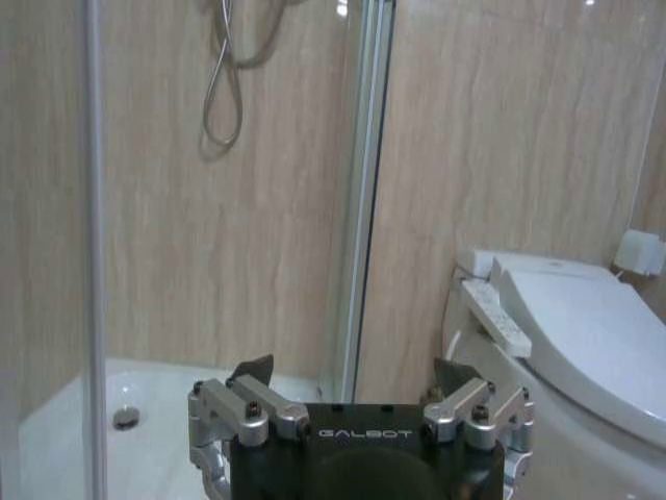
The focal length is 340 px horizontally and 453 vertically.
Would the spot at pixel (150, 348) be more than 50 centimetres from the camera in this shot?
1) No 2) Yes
2
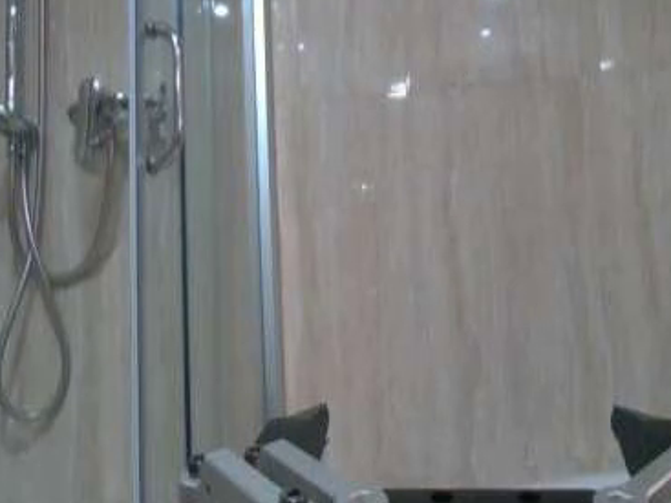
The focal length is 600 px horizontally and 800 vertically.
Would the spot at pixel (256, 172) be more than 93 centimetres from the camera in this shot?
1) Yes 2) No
1
